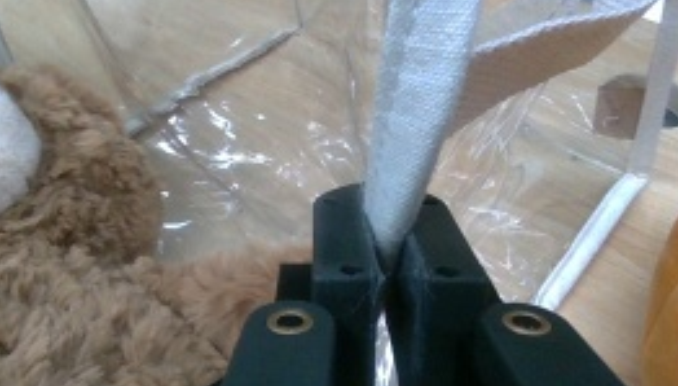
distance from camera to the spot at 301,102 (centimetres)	33.4
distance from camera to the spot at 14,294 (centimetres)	13.8
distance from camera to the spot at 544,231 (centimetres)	26.9
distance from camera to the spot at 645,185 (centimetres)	28.5
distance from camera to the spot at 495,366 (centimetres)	6.7
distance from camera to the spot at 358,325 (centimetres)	7.9
